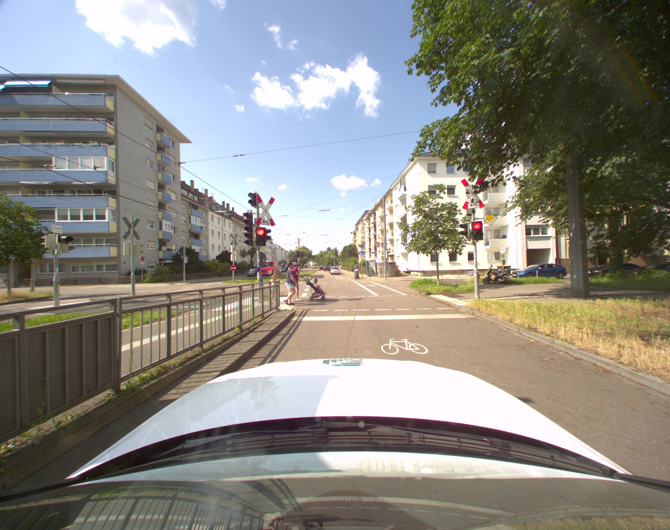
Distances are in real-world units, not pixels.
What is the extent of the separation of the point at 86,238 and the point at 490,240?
47.0 metres

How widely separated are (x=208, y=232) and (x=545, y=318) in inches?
2272

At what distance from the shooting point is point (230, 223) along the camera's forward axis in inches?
2556

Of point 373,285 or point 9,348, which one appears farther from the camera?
point 373,285

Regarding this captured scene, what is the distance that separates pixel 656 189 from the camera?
33.5 feet

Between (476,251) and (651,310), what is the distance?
27571 millimetres

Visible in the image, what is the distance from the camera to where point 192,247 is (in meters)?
45.3

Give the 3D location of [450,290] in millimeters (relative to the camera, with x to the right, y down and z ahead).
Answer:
(5534, 1345, 12560)

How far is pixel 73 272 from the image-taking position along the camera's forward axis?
94.4 feet

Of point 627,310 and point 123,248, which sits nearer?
point 627,310

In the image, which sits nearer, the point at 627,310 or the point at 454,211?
the point at 627,310

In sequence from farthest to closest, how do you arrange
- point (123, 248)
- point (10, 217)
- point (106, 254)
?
point (106, 254) → point (10, 217) → point (123, 248)

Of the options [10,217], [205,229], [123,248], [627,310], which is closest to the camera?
[627,310]

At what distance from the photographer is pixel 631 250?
10.4 metres

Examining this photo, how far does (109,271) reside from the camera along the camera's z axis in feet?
93.8

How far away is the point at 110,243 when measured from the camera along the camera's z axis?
28.9 metres

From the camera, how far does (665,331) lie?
455 cm

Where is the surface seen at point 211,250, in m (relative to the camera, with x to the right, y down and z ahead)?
(-27.49, -2.70, 53.65)

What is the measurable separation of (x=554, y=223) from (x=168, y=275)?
3730 cm

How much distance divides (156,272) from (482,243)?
39720 millimetres

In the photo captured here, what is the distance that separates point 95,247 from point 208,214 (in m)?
27.3

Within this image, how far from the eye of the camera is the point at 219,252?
2290 inches

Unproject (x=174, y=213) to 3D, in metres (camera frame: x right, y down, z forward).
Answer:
(-25.81, -7.73, 39.19)
